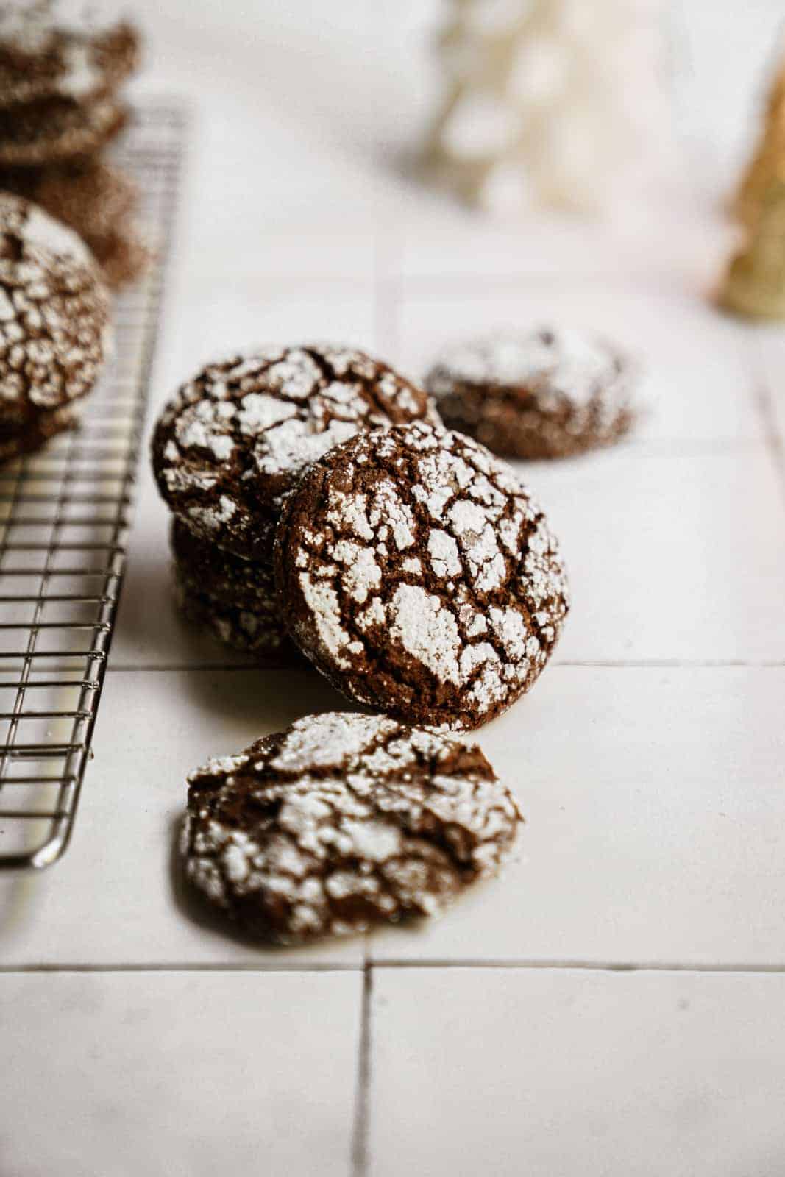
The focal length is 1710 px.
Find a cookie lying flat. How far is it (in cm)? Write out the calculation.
Location: (343, 827)
Edges: (180, 847), (517, 806)
Size in the image = √((517 − 180)² + (847 − 806)²) = 339 px
Physical size ≈ 6.8 cm
Depth = focal length × physical size / size in the image = 1710 × 6.8 / 339 = 34.3 cm
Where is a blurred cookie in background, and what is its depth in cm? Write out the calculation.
Location: (535, 392)
Edges: (425, 385), (632, 397)
Size in the image = √((632 − 425)² + (397 − 385)²) = 207 px
Physical size ≈ 5.6 cm
Depth = focal length × physical size / size in the image = 1710 × 5.6 / 207 = 46.3 cm
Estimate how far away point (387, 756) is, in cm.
35.0
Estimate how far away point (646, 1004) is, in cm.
33.8
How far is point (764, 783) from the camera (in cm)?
37.7
